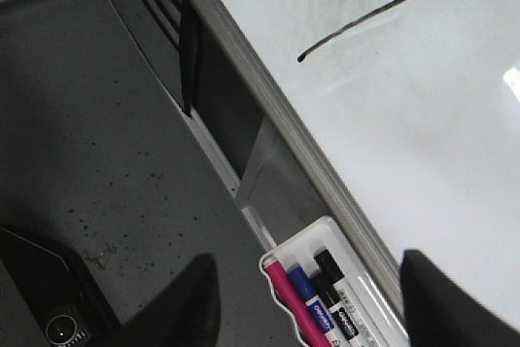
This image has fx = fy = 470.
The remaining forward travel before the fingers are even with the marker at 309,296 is 0.266m.
